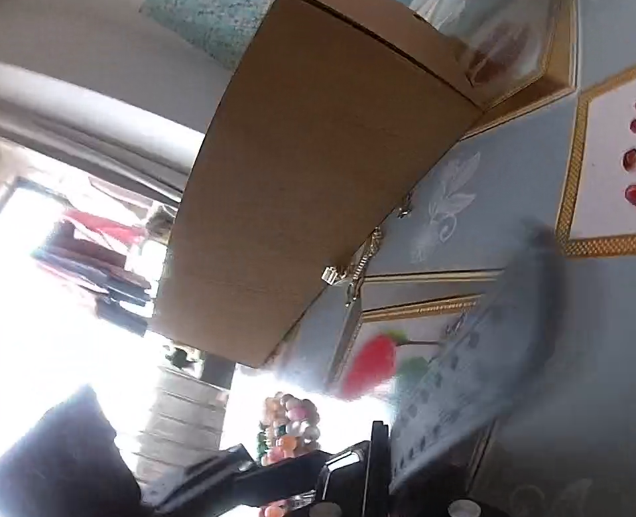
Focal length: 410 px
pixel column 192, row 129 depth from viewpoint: 178.9 cm.
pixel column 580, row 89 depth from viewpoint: 14.0 cm.
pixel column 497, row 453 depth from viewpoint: 11.3 cm.
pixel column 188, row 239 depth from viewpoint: 28.4 cm.
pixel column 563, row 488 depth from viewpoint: 8.5 cm.
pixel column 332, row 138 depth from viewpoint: 22.1 cm.
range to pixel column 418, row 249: 21.7 cm.
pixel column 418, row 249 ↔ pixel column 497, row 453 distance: 12.4 cm.
